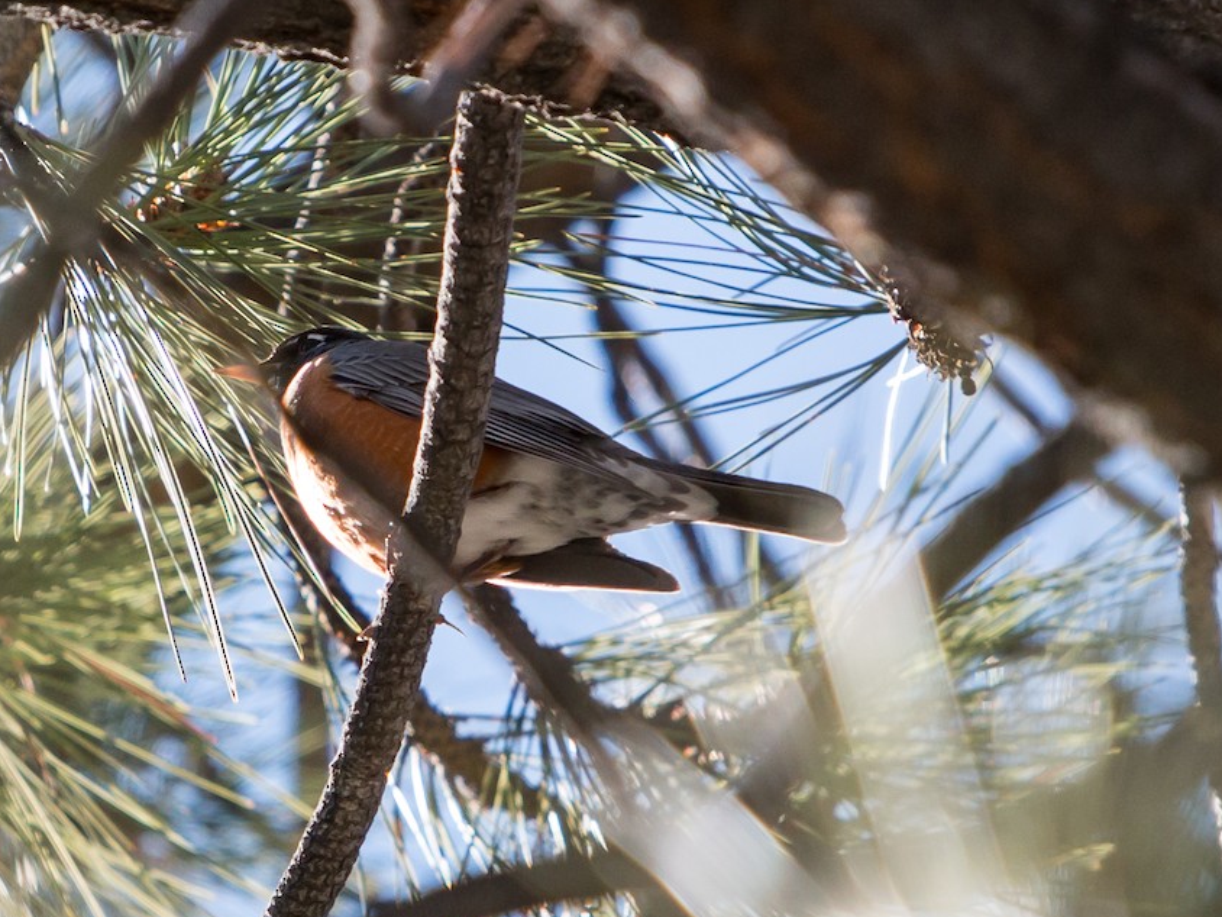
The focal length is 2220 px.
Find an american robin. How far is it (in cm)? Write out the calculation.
Pixel: (514, 478)
Endpoints: (222, 368), (837, 541)
Apparent span = √((837 - 222)² + (541 - 368)²) = 639 px
True span ≈ 23.5 cm
Distance = focal length · true span / apparent span = 2220 · 23.5 / 639 = 81.6 cm
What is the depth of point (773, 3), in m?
0.412
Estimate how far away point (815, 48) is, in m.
0.413
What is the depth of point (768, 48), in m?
0.414
